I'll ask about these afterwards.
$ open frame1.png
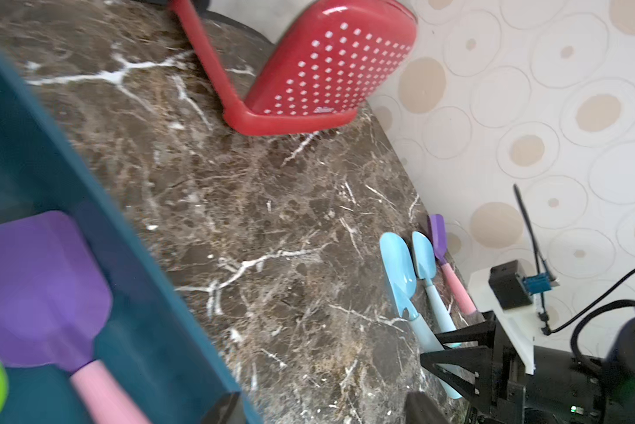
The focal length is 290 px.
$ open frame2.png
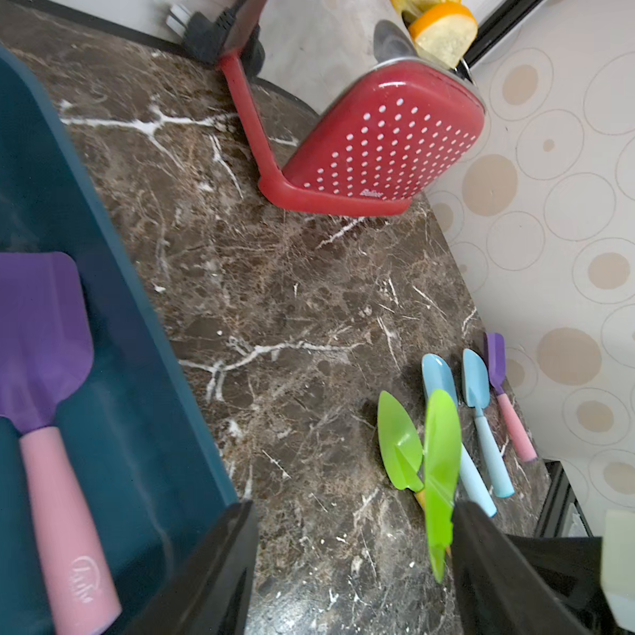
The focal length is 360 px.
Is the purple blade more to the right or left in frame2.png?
left
